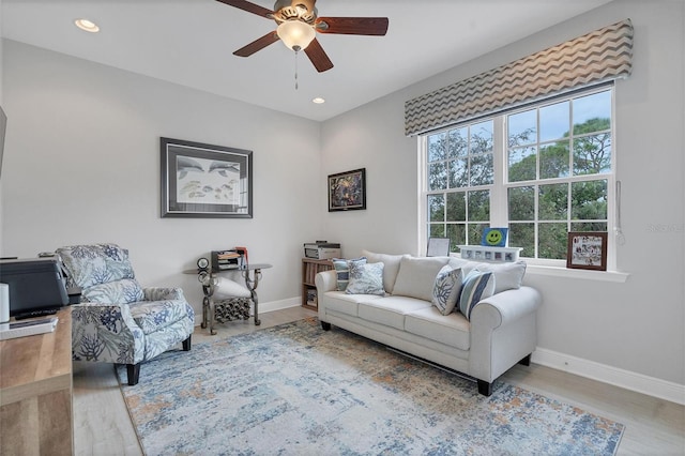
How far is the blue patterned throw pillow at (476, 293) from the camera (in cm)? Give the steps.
Endpoints: (493, 273), (458, 308)
Physical size ≈ 37.4 cm
Apparent size = sqrt((493 - 458)^2 + (308 - 273)^2) = 49 px
Focal length ≈ 330 px
Depth = focal length * physical size / apparent size = 330 * 37.4 / 49 = 251.9 cm
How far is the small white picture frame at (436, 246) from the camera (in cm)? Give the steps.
Endpoints: (426, 246), (450, 246)
Physical size ≈ 25.2 cm
Apparent size = 450 - 426 = 24 px
Depth = focal length * physical size / apparent size = 330 * 25.2 / 24 = 346.5 cm
